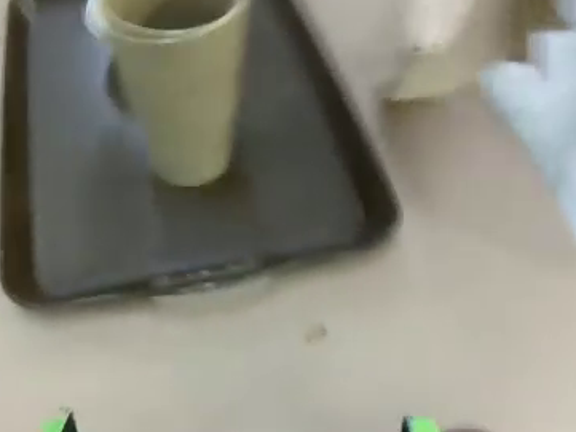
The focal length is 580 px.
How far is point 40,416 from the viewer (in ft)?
1.09

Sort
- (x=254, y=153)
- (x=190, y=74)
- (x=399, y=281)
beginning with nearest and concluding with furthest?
(x=190, y=74) → (x=399, y=281) → (x=254, y=153)

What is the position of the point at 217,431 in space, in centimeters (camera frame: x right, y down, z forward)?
(-4.2, 13.3, 34.0)

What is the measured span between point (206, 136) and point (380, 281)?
157mm

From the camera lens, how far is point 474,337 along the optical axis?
0.39 metres

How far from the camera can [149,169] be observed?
43.6 cm

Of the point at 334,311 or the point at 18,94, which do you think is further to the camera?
the point at 18,94

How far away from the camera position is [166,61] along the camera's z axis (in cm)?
30.4

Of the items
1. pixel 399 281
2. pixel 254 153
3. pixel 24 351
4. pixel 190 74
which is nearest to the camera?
pixel 190 74

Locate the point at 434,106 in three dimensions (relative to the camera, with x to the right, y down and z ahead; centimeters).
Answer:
(13.2, -9.9, 50.2)

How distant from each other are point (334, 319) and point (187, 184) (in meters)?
0.15

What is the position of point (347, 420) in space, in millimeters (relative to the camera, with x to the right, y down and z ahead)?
(39, 128, 350)

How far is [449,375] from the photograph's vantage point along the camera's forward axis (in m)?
0.37

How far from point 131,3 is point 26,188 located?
176 mm

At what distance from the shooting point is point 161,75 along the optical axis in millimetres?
316

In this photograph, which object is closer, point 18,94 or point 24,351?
point 24,351

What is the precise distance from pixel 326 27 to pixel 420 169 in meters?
0.18

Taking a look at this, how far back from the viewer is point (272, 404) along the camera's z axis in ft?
1.15

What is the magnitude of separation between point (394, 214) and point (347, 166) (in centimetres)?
6.2

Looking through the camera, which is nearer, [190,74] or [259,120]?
[190,74]

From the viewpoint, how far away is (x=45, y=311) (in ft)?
1.22

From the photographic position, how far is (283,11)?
0.54 m

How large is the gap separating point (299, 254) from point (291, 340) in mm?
62
